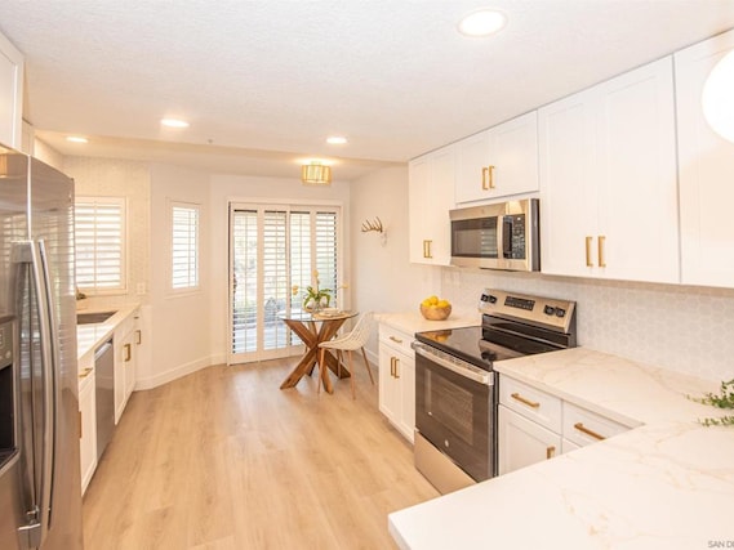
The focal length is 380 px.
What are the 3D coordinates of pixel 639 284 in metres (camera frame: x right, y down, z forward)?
(1.39, 0.05, 1.95)

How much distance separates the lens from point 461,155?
267 centimetres

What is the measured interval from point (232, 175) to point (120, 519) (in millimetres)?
3821

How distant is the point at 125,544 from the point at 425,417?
1.77 m

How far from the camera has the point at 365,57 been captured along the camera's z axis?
150cm

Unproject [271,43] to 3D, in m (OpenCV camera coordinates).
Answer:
(-0.36, -0.86, 1.39)

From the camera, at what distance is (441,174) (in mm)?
2879

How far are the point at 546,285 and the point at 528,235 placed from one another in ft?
1.72

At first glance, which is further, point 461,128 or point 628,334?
point 461,128

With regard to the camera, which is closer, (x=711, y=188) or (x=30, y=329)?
(x=30, y=329)

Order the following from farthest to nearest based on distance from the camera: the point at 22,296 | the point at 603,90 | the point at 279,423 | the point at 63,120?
the point at 279,423 > the point at 63,120 > the point at 603,90 > the point at 22,296

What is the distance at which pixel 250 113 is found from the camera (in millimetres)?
2130

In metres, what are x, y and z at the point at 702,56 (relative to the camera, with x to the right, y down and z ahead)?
(1.24, -0.81, 1.42)

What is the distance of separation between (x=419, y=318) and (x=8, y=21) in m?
2.78

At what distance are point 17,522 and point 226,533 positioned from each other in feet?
4.16

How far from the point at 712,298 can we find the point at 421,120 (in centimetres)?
168

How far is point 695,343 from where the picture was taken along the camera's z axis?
1733 millimetres

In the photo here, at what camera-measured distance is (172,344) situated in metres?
4.28

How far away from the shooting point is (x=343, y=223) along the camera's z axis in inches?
216

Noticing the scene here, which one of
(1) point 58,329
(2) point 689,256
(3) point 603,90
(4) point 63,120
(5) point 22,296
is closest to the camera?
(5) point 22,296

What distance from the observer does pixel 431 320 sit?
9.87ft

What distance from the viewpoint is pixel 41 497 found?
1.02 m

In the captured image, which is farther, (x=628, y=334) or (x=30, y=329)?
(x=628, y=334)
